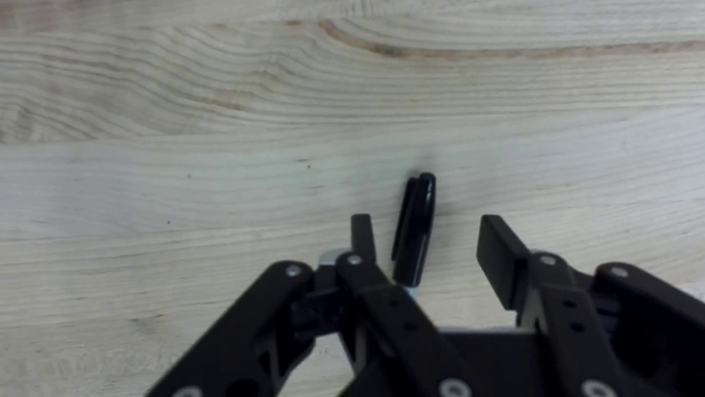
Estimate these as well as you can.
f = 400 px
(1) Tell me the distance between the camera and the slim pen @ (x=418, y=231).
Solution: 6.8 in
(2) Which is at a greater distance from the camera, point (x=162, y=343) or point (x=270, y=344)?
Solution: point (x=162, y=343)
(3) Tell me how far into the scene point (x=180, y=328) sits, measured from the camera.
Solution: 7.6 in
